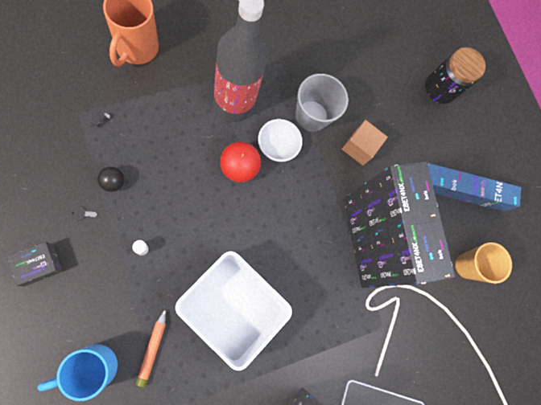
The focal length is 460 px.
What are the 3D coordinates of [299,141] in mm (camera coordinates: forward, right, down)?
(833, 54, -112)

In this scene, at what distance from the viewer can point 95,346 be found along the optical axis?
705 mm

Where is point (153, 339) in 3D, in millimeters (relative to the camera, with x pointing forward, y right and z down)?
(737, -189, 221)

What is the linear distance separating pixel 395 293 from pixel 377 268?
0.399 feet

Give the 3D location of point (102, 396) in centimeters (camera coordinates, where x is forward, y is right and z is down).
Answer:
(72.3, -26.5, 30.7)

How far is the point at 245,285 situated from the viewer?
78.8 cm

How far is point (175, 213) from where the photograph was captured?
798 mm

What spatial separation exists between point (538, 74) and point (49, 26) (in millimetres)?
1785

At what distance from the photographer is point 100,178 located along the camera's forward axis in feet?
2.475

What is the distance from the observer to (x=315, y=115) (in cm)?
87.3

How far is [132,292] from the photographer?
29.96 inches

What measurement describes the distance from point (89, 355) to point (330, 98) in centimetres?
60.4

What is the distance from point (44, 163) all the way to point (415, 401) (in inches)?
29.85

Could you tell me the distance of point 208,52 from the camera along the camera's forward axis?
0.871 meters

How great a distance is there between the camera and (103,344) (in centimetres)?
73.8

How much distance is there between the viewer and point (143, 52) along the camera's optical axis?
2.664ft

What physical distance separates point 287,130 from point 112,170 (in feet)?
1.042

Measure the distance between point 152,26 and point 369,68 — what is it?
42.5 cm
